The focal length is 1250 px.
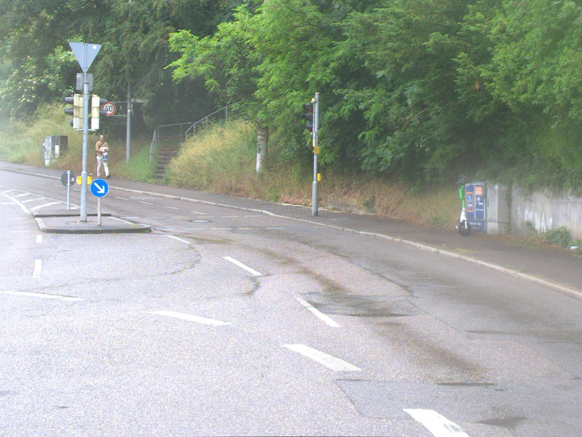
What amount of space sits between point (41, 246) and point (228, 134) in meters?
25.0

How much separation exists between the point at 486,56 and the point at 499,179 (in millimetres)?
3308

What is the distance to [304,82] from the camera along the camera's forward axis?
34979 mm

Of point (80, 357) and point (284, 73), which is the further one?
point (284, 73)

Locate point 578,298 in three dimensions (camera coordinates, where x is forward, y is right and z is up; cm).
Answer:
(1612, 373, -102)

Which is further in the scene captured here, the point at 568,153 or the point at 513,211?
the point at 513,211

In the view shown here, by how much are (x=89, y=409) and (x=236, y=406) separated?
1.01 metres

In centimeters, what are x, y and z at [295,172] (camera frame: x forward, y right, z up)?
(4048, 14, 147)

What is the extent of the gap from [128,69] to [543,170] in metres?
30.1

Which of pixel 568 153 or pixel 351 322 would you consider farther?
pixel 568 153

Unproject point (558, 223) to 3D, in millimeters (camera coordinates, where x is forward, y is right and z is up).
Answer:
(24638, 5284, -94)

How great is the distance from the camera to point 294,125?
1491 inches

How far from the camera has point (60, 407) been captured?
28.4ft

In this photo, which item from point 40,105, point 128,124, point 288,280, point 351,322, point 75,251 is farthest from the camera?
point 40,105

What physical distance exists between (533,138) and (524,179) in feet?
4.42

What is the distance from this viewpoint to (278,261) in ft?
68.7

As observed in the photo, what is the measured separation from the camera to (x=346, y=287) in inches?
672

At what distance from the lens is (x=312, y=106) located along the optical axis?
1389 inches

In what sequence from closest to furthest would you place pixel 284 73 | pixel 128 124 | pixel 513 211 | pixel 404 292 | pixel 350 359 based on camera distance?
pixel 350 359 → pixel 404 292 → pixel 513 211 → pixel 284 73 → pixel 128 124

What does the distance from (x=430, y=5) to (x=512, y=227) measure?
16.6 ft

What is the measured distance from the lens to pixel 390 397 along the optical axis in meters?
9.01

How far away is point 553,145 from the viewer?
24.1m

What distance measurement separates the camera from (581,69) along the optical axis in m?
19.6
